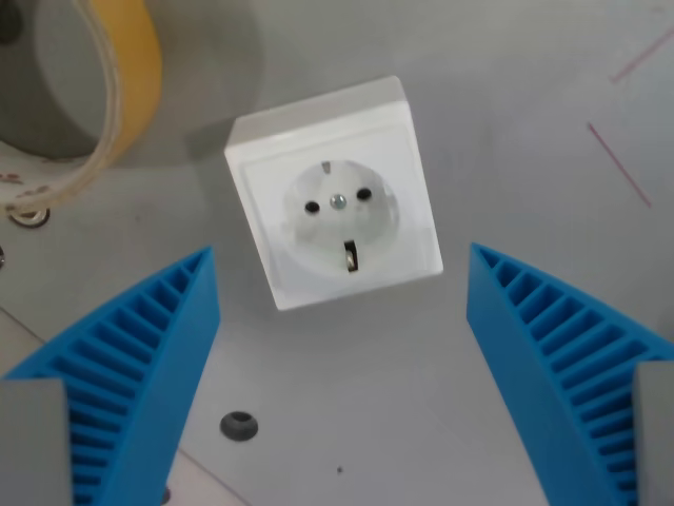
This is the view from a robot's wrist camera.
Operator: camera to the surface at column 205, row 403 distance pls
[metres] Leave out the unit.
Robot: 0.299
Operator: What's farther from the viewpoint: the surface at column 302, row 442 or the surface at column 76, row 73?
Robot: surface at column 302, row 442
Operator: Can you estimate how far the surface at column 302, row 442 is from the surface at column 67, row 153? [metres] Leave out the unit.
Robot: 0.167
